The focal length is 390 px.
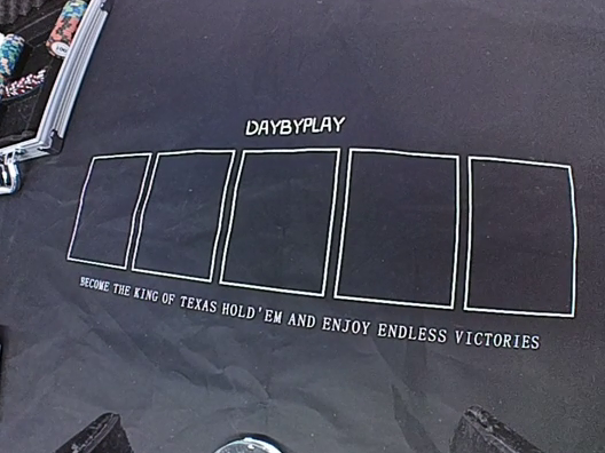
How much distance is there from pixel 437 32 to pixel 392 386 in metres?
0.248

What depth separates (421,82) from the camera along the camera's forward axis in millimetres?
251

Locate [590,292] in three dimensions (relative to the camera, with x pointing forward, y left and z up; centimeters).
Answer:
(18.8, -17.3, -3.8)

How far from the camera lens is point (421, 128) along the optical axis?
0.243 metres

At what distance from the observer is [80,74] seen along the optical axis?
0.352 metres

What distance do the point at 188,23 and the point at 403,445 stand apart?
387 mm

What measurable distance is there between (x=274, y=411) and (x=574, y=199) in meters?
0.229

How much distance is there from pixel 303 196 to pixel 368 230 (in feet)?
0.158

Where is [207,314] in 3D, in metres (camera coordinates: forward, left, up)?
(0.247, 0.062, -0.057)

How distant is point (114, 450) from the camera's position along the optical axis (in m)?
0.083

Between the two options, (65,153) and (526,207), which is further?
(65,153)

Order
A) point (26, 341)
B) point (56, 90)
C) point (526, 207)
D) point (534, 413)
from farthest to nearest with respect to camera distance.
point (56, 90)
point (26, 341)
point (526, 207)
point (534, 413)

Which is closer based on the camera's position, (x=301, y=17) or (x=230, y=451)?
(x=230, y=451)

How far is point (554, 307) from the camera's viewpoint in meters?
0.193

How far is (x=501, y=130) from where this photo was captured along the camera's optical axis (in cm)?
22.8

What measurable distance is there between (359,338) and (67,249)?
255mm

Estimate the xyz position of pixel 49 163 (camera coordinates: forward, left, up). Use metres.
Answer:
(0.336, 0.256, 0.067)

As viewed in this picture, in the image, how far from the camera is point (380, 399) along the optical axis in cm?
20.6

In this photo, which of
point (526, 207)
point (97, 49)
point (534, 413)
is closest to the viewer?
point (534, 413)

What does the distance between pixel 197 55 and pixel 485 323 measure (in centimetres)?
30.5

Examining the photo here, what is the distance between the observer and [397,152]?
0.242m

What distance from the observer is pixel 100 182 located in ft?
1.003

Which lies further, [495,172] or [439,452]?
[495,172]
